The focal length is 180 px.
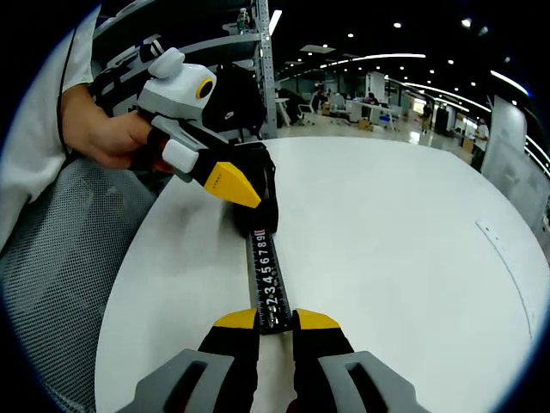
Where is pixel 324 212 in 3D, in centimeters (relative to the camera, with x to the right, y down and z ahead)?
(6.1, -0.7, 23.2)

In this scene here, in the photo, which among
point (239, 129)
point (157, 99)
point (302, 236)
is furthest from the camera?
point (239, 129)

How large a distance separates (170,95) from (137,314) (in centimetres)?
20.9

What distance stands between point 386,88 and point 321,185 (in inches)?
242.81

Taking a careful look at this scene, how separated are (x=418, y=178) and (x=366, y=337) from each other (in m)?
0.352

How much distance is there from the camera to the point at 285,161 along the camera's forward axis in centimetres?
38.1

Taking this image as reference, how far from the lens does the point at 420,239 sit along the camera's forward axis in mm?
173

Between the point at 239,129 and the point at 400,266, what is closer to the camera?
the point at 400,266

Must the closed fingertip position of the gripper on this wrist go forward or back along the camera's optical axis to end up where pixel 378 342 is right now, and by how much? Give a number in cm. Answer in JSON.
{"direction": "back", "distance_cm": 2.6}

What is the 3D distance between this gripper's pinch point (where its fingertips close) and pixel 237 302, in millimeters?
43

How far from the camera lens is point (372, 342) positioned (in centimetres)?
10.1

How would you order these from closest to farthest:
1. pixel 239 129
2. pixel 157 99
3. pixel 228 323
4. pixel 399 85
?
pixel 228 323 < pixel 157 99 < pixel 239 129 < pixel 399 85

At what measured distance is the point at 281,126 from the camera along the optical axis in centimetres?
380.2

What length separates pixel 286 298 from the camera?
123 mm

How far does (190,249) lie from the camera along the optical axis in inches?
7.65

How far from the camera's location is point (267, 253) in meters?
0.168

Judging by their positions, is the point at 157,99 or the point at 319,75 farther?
the point at 319,75

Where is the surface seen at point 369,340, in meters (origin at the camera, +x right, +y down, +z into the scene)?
(0.070, 0.093, 0.103)

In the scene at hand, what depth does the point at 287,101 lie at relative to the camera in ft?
12.338

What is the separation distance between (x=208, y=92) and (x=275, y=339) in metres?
0.238

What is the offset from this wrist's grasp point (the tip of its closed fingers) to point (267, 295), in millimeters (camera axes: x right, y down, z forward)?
(-11, -3, 4)

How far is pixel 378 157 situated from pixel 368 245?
0.323 m

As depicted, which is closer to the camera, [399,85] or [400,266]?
[400,266]

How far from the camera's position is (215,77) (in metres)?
0.141

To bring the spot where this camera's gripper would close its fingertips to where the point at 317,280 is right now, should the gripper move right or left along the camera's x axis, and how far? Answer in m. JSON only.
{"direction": "right", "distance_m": 0.032}

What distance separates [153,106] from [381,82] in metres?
6.337

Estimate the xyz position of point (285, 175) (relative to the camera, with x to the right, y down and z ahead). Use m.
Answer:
(0.015, -0.076, 0.325)
